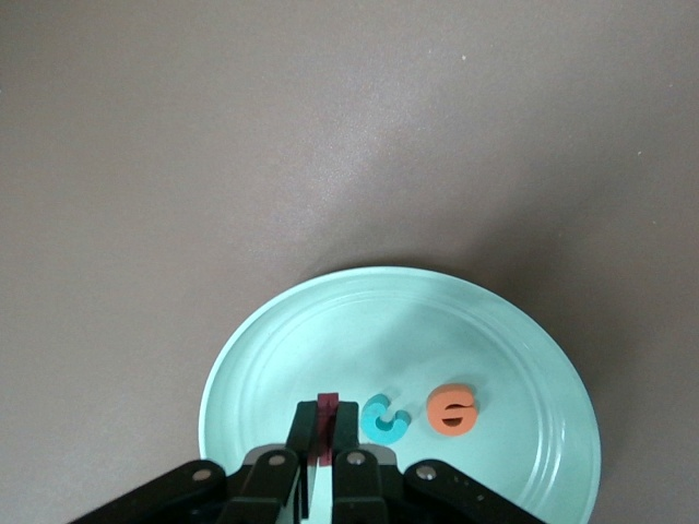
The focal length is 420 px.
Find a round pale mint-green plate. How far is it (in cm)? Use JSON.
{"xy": [397, 332], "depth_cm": 21.0}
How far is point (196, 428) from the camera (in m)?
0.25
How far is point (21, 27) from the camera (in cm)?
21.6
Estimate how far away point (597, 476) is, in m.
0.19
